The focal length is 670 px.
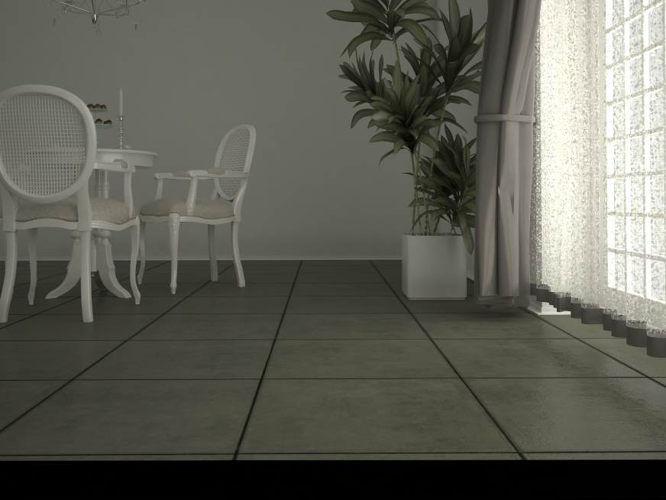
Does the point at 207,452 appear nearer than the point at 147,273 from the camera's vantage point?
Yes

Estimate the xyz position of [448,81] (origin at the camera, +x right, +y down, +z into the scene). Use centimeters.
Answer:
(62, -90, 353)

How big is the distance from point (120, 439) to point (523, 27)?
7.25 ft

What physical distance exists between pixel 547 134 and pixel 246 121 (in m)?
3.72

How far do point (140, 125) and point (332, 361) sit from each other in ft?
14.7

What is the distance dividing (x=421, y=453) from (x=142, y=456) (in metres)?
0.60

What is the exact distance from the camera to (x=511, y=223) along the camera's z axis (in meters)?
3.07

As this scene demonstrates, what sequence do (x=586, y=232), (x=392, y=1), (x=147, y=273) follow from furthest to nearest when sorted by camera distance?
(x=147, y=273)
(x=392, y=1)
(x=586, y=232)

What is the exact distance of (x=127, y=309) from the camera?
3460mm

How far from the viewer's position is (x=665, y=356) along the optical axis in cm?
198

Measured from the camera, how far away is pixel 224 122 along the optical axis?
20.3ft

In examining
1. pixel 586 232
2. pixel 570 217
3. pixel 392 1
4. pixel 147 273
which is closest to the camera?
pixel 586 232

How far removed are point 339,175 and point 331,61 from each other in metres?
1.06

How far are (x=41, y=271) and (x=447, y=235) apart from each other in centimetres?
327

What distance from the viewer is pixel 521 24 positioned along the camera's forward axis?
2.76 metres

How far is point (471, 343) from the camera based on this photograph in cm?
264

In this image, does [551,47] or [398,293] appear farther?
[398,293]

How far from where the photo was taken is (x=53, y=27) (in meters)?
6.09

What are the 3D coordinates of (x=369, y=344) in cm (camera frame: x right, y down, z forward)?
(14, 36, 262)

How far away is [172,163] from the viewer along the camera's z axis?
6.20 metres

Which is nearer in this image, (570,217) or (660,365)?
(660,365)

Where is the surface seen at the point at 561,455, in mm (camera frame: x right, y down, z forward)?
(494, 441, 1507)

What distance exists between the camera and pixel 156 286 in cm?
437
